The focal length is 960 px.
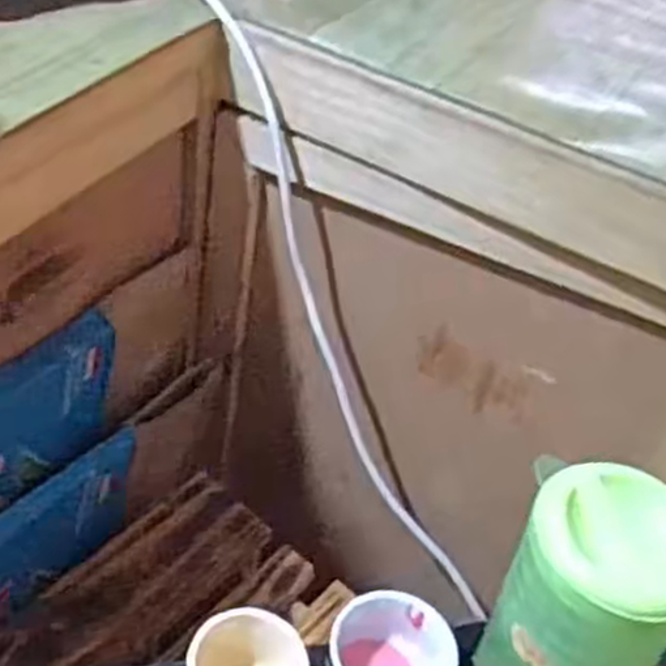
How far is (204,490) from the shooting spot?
939mm

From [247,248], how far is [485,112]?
0.304 meters

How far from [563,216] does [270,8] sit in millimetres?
314

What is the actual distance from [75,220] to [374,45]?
30.0 cm

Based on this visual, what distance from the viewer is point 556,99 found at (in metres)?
0.812

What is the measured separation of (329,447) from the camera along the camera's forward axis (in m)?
1.050

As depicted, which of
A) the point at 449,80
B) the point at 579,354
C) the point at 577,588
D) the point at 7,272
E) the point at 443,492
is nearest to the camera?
the point at 577,588

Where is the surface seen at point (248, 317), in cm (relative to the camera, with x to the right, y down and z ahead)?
(-9.0, -1.6, 102.2)

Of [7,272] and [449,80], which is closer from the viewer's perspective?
[7,272]

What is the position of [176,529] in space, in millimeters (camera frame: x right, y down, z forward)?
(-145, 181, 899)

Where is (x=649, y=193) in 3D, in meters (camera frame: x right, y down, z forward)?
(0.238, -0.105, 0.725)

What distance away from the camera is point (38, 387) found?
2.619 feet

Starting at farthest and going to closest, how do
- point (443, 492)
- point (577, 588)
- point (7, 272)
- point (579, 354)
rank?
point (443, 492) → point (579, 354) → point (7, 272) → point (577, 588)

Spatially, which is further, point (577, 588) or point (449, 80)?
point (449, 80)

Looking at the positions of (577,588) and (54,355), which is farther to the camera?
(54,355)

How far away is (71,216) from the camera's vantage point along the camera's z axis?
78.3 centimetres

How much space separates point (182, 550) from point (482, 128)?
0.462m

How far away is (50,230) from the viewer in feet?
2.512

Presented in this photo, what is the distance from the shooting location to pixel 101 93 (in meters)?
0.746

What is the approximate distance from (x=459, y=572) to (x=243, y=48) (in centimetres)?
55.1

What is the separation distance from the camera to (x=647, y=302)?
2.630 feet

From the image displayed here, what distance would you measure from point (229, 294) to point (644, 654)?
55.3 cm

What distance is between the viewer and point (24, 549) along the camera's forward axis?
808 millimetres
